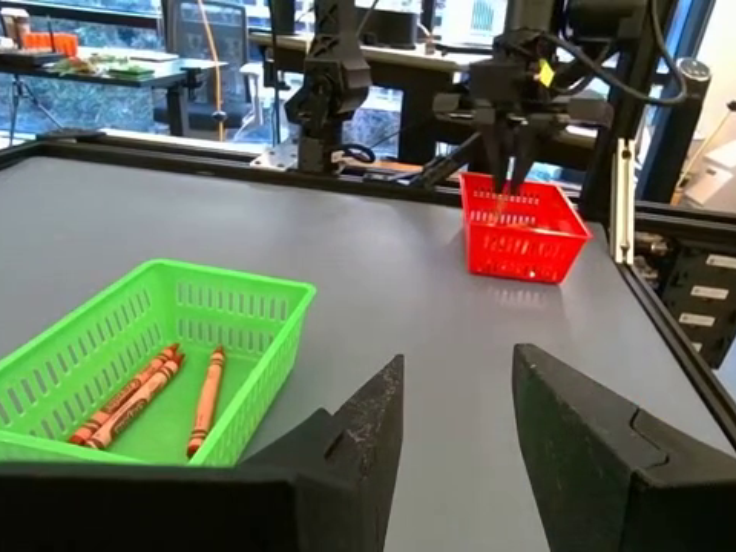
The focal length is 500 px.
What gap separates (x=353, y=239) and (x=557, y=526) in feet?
1.465

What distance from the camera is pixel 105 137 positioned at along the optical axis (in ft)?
2.398

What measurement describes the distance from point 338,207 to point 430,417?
13.57 inches

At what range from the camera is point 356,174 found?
0.666 meters

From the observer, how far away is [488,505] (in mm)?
245

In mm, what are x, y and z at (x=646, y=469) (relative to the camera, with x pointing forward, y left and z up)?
(54, -32, -22)

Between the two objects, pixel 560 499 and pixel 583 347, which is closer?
pixel 560 499

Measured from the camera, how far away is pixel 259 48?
1068mm

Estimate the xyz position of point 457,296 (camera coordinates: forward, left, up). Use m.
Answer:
(0.429, -0.079, -0.018)

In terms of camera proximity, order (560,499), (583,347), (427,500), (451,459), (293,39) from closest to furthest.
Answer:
1. (560,499)
2. (427,500)
3. (451,459)
4. (583,347)
5. (293,39)

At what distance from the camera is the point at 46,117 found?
3365mm

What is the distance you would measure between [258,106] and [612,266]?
306.7 centimetres

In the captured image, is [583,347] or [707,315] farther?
[707,315]

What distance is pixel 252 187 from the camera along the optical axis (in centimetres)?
62.5

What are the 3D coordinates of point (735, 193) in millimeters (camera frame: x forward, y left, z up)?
(2602, -2037, 456)

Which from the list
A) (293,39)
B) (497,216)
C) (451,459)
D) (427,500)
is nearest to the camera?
(427,500)

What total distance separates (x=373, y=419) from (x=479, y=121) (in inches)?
18.77

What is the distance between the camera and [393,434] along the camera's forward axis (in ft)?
0.277

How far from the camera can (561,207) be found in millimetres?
508

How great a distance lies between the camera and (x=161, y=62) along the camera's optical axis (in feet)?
7.107

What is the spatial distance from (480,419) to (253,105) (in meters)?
3.227

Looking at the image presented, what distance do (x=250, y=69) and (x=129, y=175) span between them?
8.921 feet

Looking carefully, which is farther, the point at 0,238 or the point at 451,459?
the point at 0,238
